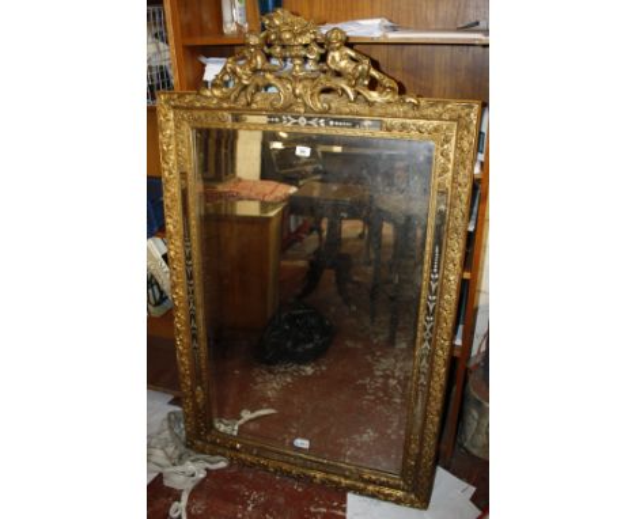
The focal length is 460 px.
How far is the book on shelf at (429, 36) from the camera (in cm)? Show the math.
Opposite edges: (385, 35), (489, 38)
Actual size ≈ 26.2 cm
Apparent size = √((489 - 385)² + (38 - 35)²) = 104 px
Distance = focal length · actual size / apparent size = 460 · 26.2 / 104 = 115.9 cm
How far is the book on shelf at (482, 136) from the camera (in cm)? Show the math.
Opposite edges: (487, 105), (477, 174)
Actual size ≈ 19.7 cm
Apparent size = √((487 - 477)² + (174 - 105)²) = 70 px
Distance = focal length · actual size / apparent size = 460 · 19.7 / 70 = 129.5 cm
